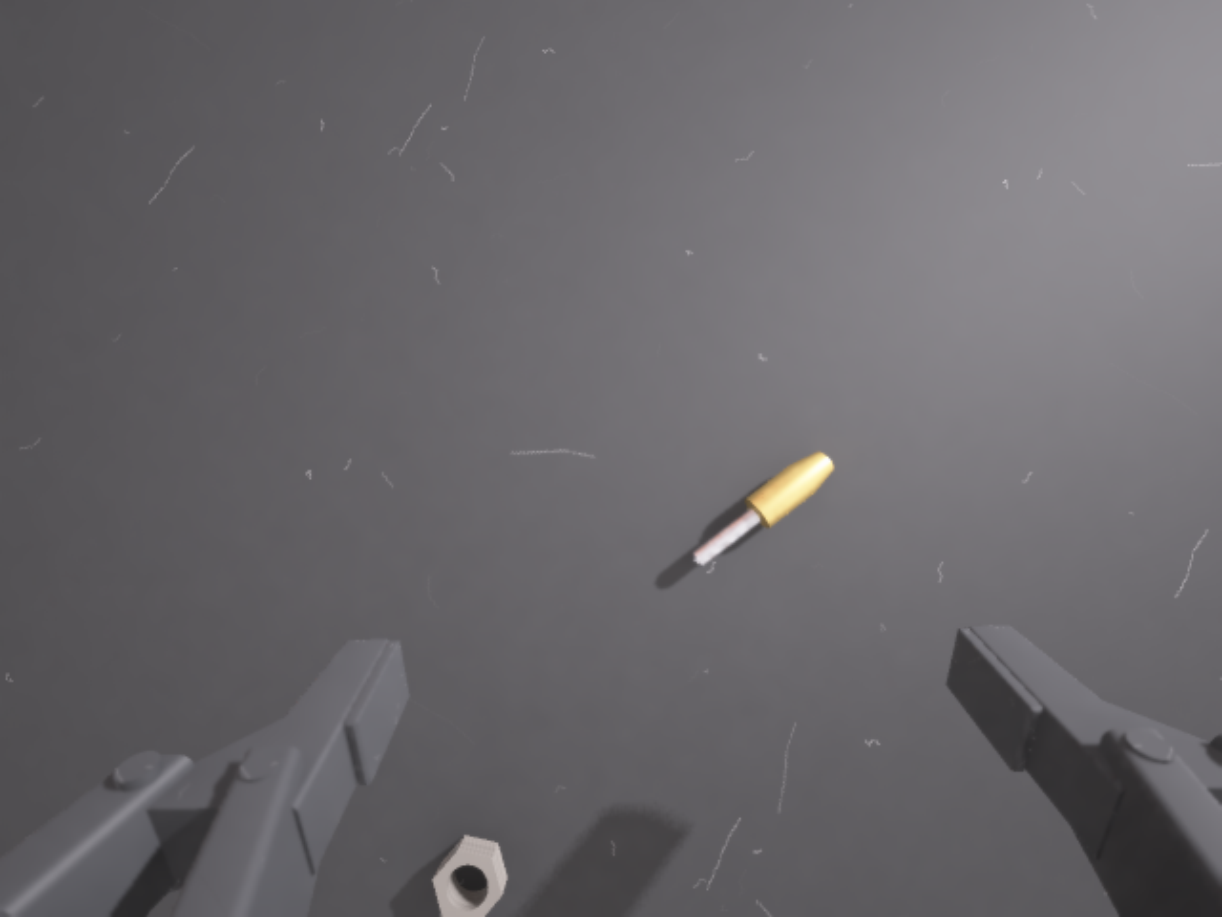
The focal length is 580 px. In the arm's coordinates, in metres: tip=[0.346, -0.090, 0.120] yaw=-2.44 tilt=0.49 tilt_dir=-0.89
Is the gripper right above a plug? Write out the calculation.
Plug: pixel (770, 503)
Where the gripper would land: (659, 629)
Gap right in the picture ≈ 0.025 m
Gap up in the picture ≈ 0.028 m
Picture right, in the arm's axes = (cos(yaw), sin(yaw)) = (cos(-2.44), sin(-2.44)) = (-0.764, -0.645)
Picture up, in the arm's axes = (-sin(yaw), cos(yaw)) = (0.645, -0.764)
Move = gap right × picture right + gap up × picture up = 0.025 × (-0.764, -0.645) + 0.028 × (0.645, -0.764) = (-0.001, -0.038) m
New position = tip + move = (0.346, -0.090) + (-0.001, -0.038) = (0.345, -0.128) m
Length of the move = √((-0.001)² + (-0.038)²) = 0.038 m
Lined up (within 0.02 m)? 0.038 ≥ 0.02, so no
